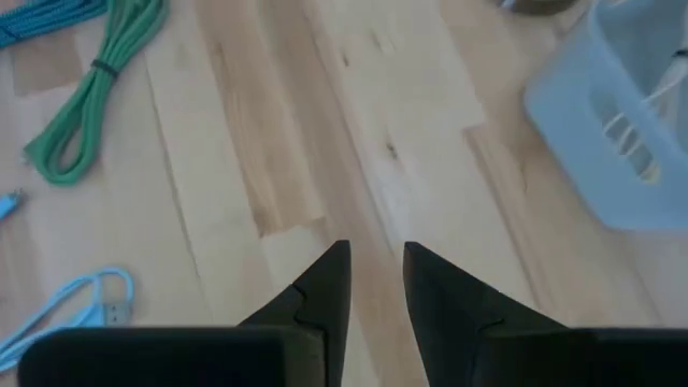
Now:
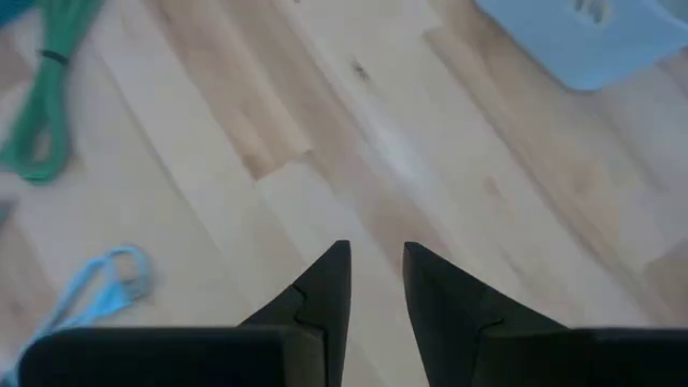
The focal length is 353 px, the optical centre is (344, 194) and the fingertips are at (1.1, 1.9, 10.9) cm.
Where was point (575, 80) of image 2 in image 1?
[610, 218]
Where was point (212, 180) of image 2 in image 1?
[219, 225]
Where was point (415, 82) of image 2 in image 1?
[444, 175]
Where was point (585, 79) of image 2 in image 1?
[619, 218]
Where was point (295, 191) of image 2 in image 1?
[295, 257]
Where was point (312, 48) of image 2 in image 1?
[351, 117]
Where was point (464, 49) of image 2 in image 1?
[503, 155]
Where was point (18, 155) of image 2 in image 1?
[46, 153]
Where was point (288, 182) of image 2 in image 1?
[291, 244]
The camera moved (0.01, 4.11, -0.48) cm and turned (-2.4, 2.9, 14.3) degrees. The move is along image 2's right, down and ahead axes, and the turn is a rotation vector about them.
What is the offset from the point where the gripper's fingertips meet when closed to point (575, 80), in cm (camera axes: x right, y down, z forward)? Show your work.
In image 1: (610, 218)
Lens distortion: small
Corrected for the turn = (610, 218) rotated by (2.4, -2.9, -14.3) degrees = (580, 141)
Parallax in y = 141 − 80 = 61 px
Pixels from centre = 141 − 194 = -53 px
Depth = (focal length × move down − pixels from centre × move ahead) / parallax = (353 × 4.11 − (-53) × (-0.48)) / 61 = (1450.83 − 25.44) / 61 = 1425.39 / 61 = 23.4 cm
Right of the camera ≈ 15.5 cm
Down from the camera ≈ -7.7 cm
From the fingertips = (right, down, depth) − fingertips = (15.5, -7.7, 23.4) − (1.1, 1.9, 10.9) = (14.4, -9.6, 12.5) cm
Between the fingers? no
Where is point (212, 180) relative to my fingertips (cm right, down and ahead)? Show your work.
In image 1: (219, 225)
Lens distortion: small
Corrected for the turn = (219, 225) rotated by (2.4, -2.9, -14.3) degrees = (209, 243)
Parallax in y = 243 − 180 = 63 px
Pixels from centre = 243 − 194 = 49 px
Depth = (focal length × move down − pixels from centre × move ahead) / parallax = (353 × 4.11 − 49 × (-0.48)) / 63 = (1450.83 − (-23.52)) / 63 = 1474.35 / 63 = 23.4 cm
Right of the camera = (x − centre x) × depth / focal length = (212 − 344) × 23.4 / 353 = -8.8 cm
Down from the camera = (y − centre y) × depth / focal length = (180 − 194) × 23.4 / 353 = -0.9 cm
From the fingertips = (right, down, depth) − fingertips = (-8.8, -0.9, 23.4) − (1.1, 1.9, 10.9) = (-9.9, -2.8, 12.5) cm
Between the fingers? no
